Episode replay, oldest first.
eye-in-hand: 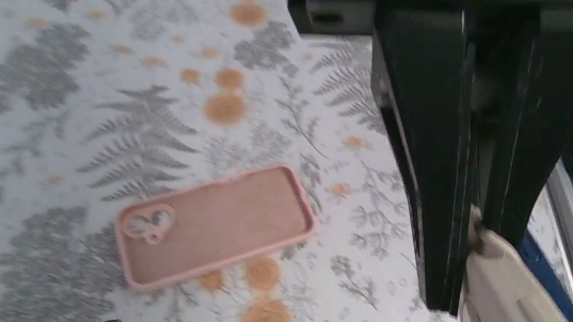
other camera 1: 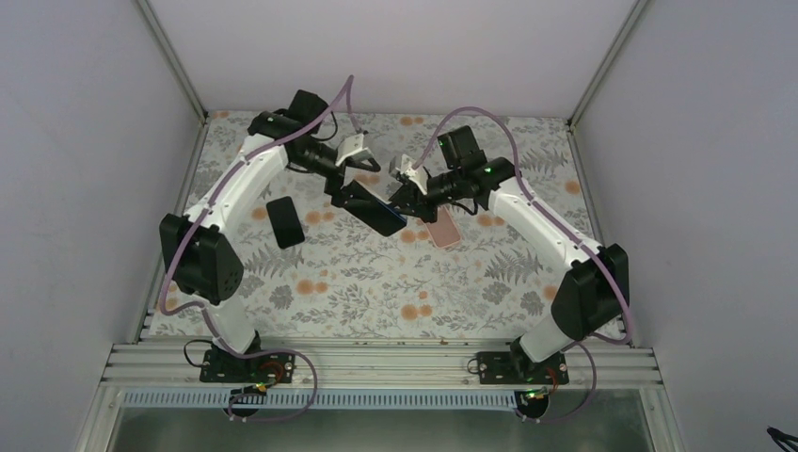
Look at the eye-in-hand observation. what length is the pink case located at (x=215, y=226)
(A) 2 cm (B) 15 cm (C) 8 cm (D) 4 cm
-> (B) 15 cm
